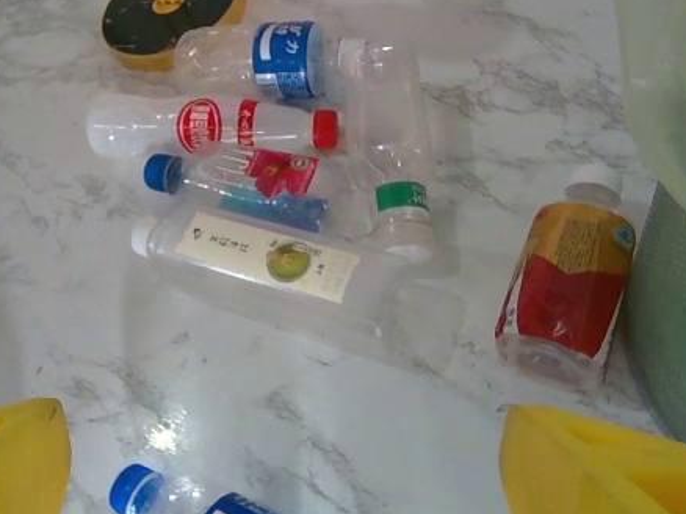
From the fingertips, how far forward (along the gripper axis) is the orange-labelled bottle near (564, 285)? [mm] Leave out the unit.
214

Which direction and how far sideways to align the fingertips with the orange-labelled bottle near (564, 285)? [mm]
150 right

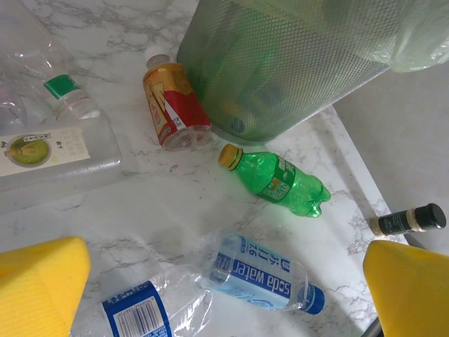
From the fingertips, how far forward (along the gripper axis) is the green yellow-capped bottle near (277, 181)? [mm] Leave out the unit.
228

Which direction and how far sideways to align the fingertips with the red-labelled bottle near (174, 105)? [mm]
61 left

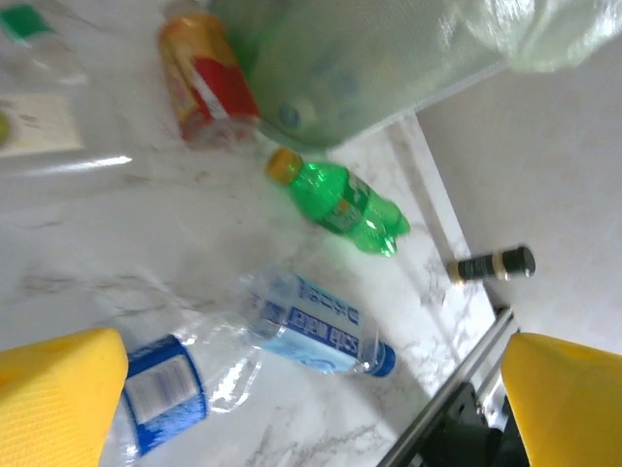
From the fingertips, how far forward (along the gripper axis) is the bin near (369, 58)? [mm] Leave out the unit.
243

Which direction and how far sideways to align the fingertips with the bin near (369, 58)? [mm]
40 right

